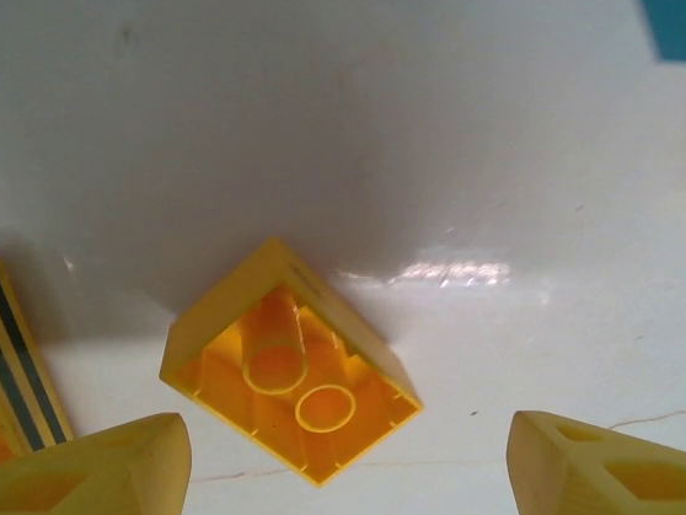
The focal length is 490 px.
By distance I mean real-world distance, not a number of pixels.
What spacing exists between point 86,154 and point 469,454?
13.5cm

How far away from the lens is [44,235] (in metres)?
0.098

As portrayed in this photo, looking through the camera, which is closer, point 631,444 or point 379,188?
point 631,444

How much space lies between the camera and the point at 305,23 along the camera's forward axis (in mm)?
92

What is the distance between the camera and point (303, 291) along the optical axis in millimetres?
94

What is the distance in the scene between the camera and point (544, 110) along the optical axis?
109mm

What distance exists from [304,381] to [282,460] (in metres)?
0.018

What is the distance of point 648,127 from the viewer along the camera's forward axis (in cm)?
11.6

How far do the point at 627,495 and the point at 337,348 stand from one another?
0.064 metres

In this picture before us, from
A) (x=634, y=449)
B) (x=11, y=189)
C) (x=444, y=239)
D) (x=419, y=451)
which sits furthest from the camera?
(x=419, y=451)

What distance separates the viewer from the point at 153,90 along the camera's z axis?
0.299 ft

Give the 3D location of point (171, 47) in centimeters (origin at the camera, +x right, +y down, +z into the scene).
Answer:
(-3.2, -3.9, 8.9)

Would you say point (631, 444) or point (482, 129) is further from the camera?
point (482, 129)

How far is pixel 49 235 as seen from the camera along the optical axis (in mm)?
99

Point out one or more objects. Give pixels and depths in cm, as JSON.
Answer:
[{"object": "yellow brick", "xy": [290, 369], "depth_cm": 9.6}, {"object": "white tabletop", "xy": [315, 111], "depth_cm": 9.9}]

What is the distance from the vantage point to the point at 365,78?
0.098 meters

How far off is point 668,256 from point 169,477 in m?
0.137

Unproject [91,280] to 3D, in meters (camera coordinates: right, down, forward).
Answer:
(-0.055, 0.005, 0.104)
